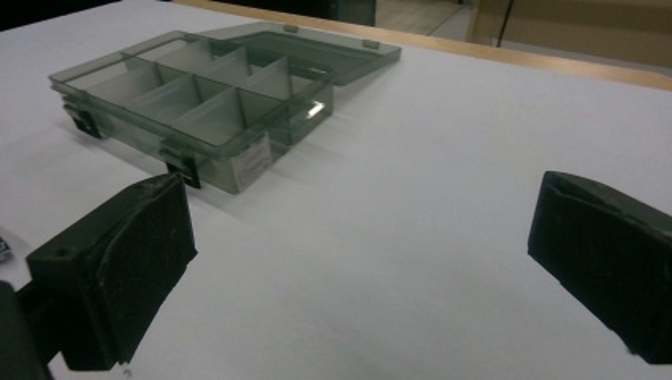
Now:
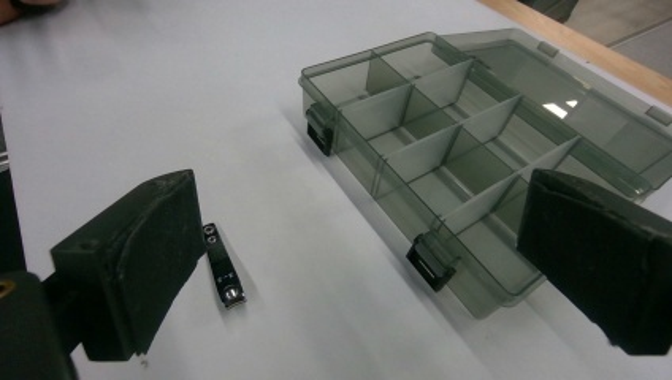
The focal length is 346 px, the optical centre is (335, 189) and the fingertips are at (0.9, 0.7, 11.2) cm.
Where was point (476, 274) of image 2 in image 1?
[202, 151]
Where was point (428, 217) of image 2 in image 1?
[161, 129]
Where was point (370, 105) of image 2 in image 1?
[117, 82]
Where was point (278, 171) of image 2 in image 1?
[51, 163]
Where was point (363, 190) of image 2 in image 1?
[137, 152]
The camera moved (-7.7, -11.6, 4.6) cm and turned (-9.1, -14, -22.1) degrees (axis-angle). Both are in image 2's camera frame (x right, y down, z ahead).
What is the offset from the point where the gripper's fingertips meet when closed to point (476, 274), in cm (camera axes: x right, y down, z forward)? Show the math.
In image 1: (202, 151)
Lens distortion: small
Without the rotation = (202, 151) rotated by (9.1, 14, 22.1) degrees = (321, 67)
Shift in y = 67 - 274 = -207 px
Pixels from centre = 67 - 189 = -122 px
Depth = (focal length × move down - pixels from centre × move ahead) / shift = (346 × (-11.6) - (-122) × 4.6) / (-207) = (-4013.6 - (-561.2)) / (-207) = -3452.4 / (-207) = 16.7 cm
Right of the camera = (x - centre x) × depth / focal length = (476 - 335) × 16.7 / 346 = 6.8 cm
Down from the camera = (y - centre y) × depth / focal length = (274 - 189) × 16.7 / 346 = 4.1 cm
Offset = (right, down, depth) - fingertips = (6.8, 4.1, 16.7) - (0.9, 0.7, 11.2) = (5.9, 3.4, 5.5) cm
Between the fingers? no
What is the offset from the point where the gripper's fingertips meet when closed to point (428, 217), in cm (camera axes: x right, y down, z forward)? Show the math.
In image 1: (161, 129)
Lens distortion: small
Without the rotation = (161, 129) rotated by (9.1, 14, 22.1) degrees = (293, 34)
Shift in y = 34 - 217 = -183 px
Pixels from centre = 34 - 189 = -155 px
Depth = (focal length × move down - pixels from centre × move ahead) / shift = (346 × (-11.6) - (-155) × 4.6) / (-183) = (-4013.6 - (-713)) / (-183) = -3300.6 / (-183) = 18.0 cm
Right of the camera = (x - centre x) × depth / focal length = (428 - 335) × 18.0 / 346 = 4.8 cm
Down from the camera = (y - centre y) × depth / focal length = (217 - 189) × 18.0 / 346 = 1.5 cm
Offset = (right, down, depth) - fingertips = (4.8, 1.5, 18.0) - (0.9, 0.7, 11.2) = (3.9, 0.8, 6.8) cm
Between the fingers? no
